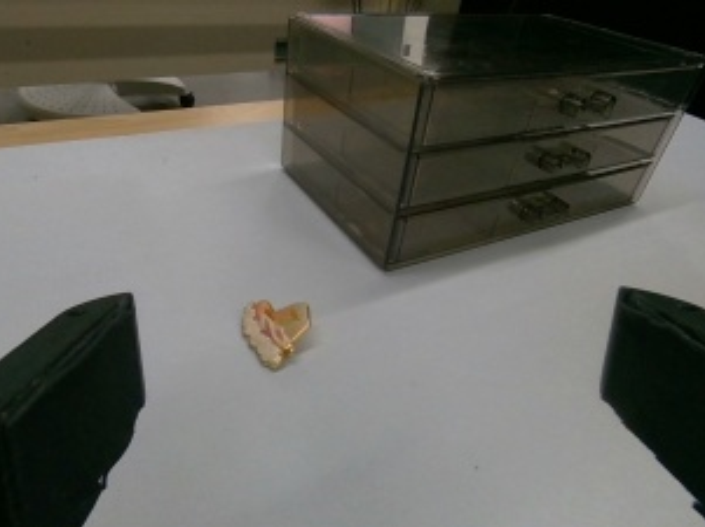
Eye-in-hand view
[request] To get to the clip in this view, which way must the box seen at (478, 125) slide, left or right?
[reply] left
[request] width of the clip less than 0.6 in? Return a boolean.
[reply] false
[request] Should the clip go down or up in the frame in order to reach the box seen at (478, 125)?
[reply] up
